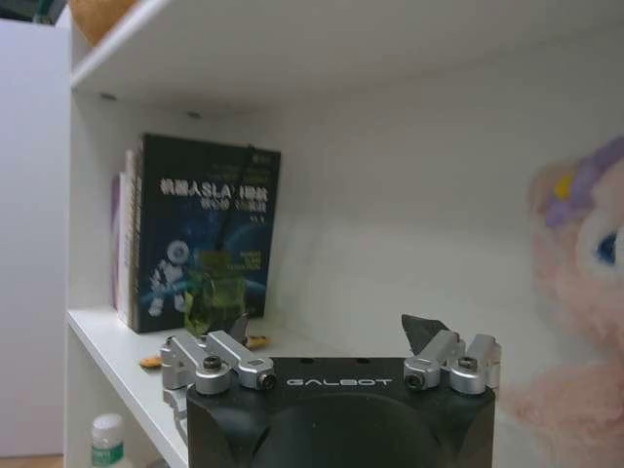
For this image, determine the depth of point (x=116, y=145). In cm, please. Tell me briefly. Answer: 59.8 cm from the camera.
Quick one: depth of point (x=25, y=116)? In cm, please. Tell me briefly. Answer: Close to 122.0 cm.
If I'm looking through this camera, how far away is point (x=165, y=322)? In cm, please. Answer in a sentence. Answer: The depth is 51.4 cm.
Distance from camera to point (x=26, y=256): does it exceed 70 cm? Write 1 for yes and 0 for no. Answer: 1
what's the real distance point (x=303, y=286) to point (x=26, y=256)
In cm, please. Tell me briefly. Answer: Around 121.3 cm, point to point.
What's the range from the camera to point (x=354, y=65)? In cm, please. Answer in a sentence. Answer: I'd estimate 37.9 cm.
